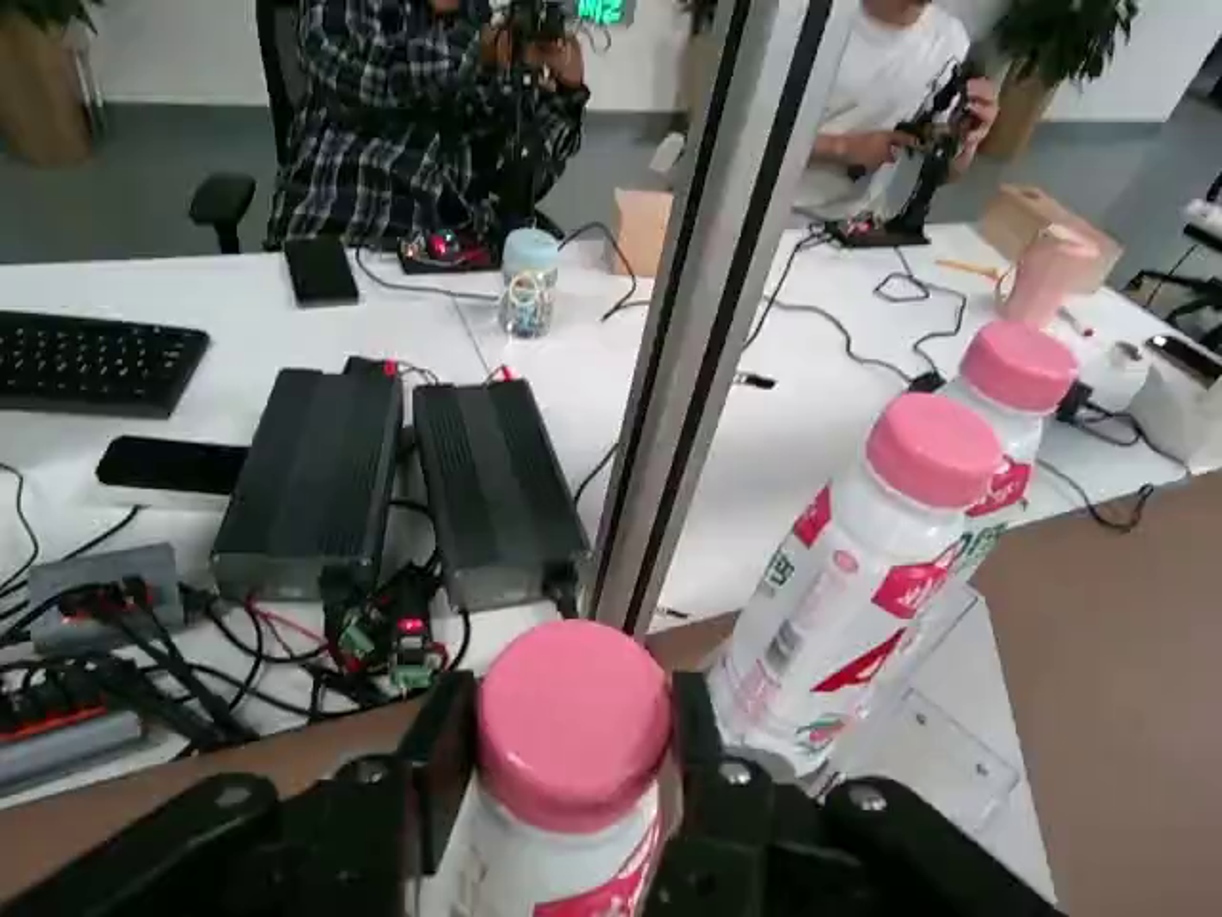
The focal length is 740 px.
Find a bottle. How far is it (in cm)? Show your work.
Position in the image: (871, 549)
Edge pixels: (787, 537), (912, 619)
Span in pixels = √((912 - 787)² + (619 - 537)²) = 149 px
Actual span ≈ 5.3 cm
Depth = focal length × actual span / span in pixels = 740 × 5.3 / 149 = 26.3 cm
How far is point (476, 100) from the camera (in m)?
1.39
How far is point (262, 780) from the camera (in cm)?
10.6
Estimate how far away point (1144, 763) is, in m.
0.62
